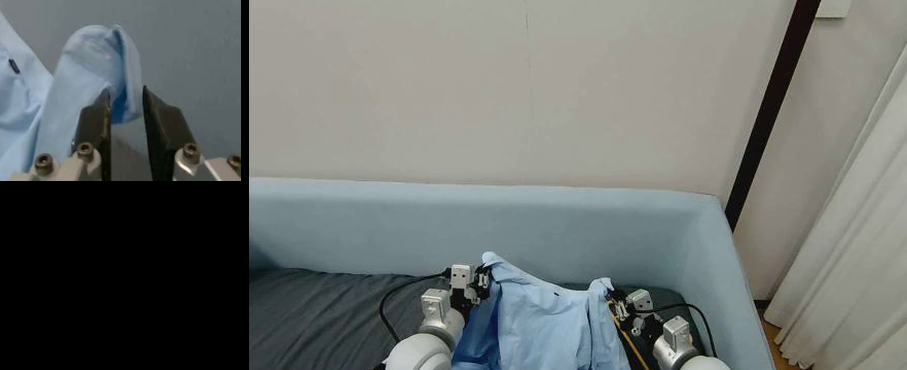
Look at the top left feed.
Please compute the straight-line distance between pixel (88, 3) and pixel (124, 133). Report lengths in centimeters. Format: JSON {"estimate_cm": 28.1}
Pixel (124, 133) and pixel (174, 58): which one is nearer to the camera? Format: JSON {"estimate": "pixel (174, 58)"}
I need to know which is nearer the camera, pixel (234, 2) or pixel (186, 103). Format: JSON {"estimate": "pixel (234, 2)"}
What's the 3D distance pixel (234, 2) to pixel (228, 93)? Report lengths in centimeters. Format: JSON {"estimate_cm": 12.8}
Find the real distance, not the image one, between pixel (186, 103) and pixel (39, 46). Report lengths in centimeters. Format: JSON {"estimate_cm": 48.5}
